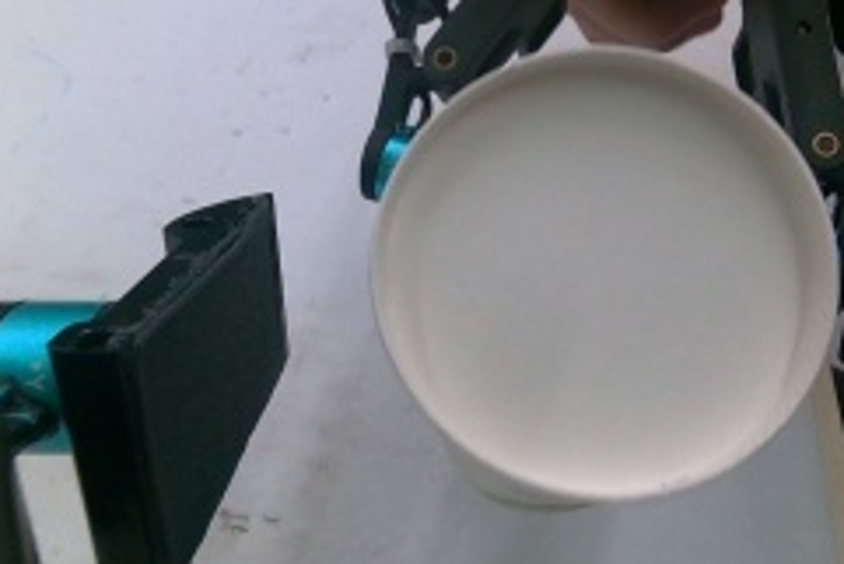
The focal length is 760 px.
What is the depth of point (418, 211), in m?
0.10
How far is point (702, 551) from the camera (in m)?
0.21
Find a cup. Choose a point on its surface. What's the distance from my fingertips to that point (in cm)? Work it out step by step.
Where the fingertips would meet: pixel (562, 281), depth ≈ 11.4 cm
Cup: pixel (604, 267), depth ≈ 9.2 cm
Ahead = object depth - fingertip depth = 9.2 - 11.4 = -2.2 cm
Right of the fingertips ≈ 0.3 cm
Down from the fingertips ≈ -0.3 cm
Straight-line distance = √(ahead² + right² + down²) = √((-2.2)² + 0.3² + (-0.3)²) = 2.2 cm
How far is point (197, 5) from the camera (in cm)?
38.1
